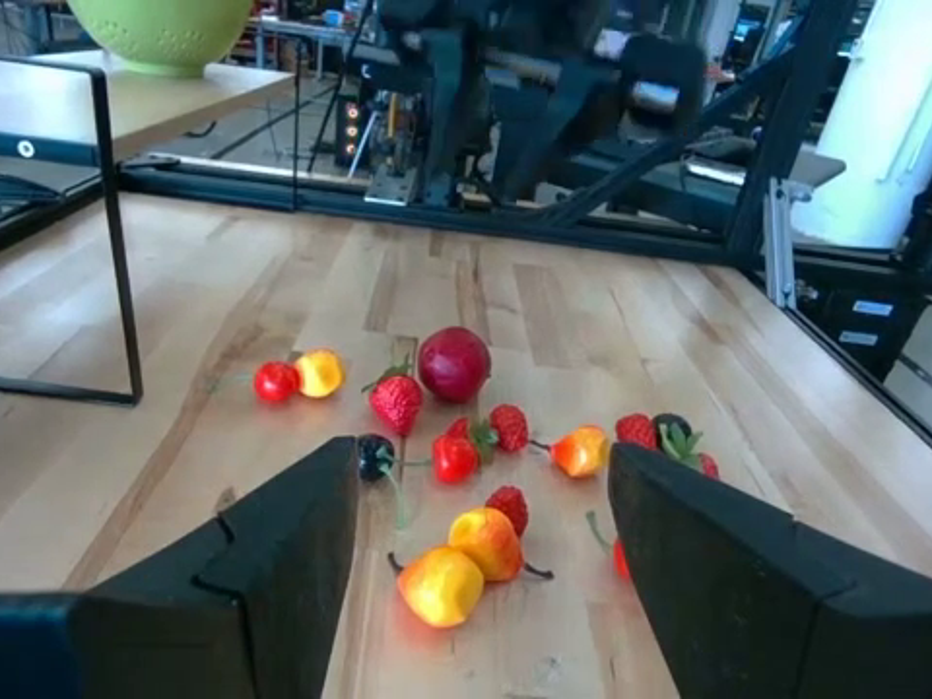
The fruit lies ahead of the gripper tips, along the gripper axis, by 27.9 centimeters.
